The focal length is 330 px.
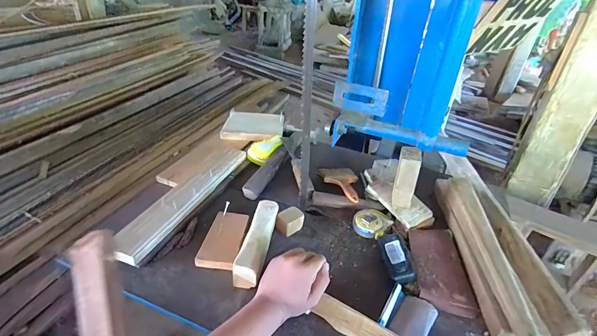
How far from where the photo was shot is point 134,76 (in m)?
1.66

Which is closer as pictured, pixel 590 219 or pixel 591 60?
pixel 591 60

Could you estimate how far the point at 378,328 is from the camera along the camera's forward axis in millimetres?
482

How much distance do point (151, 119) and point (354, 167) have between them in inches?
47.15

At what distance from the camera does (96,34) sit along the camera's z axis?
5.292ft

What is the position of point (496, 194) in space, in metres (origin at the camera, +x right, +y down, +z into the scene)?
(0.522, 0.069, 0.867)

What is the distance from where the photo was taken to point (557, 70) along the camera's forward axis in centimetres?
108.9

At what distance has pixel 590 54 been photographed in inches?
39.98

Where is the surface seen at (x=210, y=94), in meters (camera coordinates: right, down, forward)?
(-0.551, -0.461, 2.060)

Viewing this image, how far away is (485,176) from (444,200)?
1760mm

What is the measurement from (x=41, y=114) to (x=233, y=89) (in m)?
1.11

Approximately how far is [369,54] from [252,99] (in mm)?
1361

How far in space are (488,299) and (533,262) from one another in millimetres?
145

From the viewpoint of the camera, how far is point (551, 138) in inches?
45.33

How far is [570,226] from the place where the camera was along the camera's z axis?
140.4 cm

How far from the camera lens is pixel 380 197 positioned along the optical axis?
2.418 ft

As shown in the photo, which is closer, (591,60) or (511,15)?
(511,15)

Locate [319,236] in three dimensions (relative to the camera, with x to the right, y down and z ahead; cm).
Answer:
(4.3, 14.1, 67.5)

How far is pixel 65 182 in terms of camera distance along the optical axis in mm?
1386

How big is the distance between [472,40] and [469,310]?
0.49 metres

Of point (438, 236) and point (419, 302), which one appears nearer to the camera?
point (419, 302)

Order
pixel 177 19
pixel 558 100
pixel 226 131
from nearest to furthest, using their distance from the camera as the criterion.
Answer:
pixel 226 131 → pixel 558 100 → pixel 177 19

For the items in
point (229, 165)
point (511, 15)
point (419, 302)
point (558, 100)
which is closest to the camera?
point (419, 302)
